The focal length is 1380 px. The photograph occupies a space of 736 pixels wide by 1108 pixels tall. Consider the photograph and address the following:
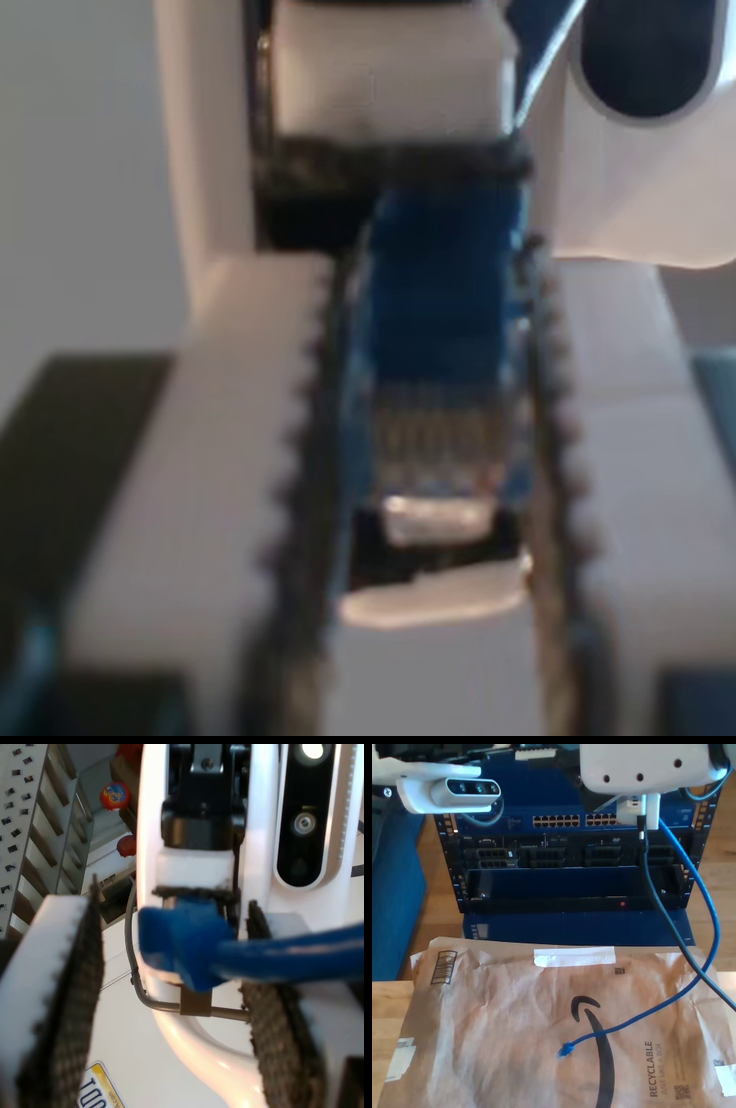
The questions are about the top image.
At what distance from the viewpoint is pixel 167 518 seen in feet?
0.273

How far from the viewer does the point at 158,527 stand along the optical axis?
8.3 centimetres

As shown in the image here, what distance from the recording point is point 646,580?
0.076 meters

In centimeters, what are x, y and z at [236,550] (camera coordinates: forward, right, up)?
(8.1, -0.8, -1.0)

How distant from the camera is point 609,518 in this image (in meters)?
0.081

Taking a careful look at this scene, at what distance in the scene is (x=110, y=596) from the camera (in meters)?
0.077

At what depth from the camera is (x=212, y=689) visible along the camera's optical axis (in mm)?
73

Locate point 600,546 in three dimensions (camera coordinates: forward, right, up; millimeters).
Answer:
(79, 13, -10)

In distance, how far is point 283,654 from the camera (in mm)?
79

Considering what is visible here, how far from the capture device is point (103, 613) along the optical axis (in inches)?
2.97

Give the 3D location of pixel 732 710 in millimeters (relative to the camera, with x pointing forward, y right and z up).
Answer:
(70, 18, -17)

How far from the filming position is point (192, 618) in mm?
75
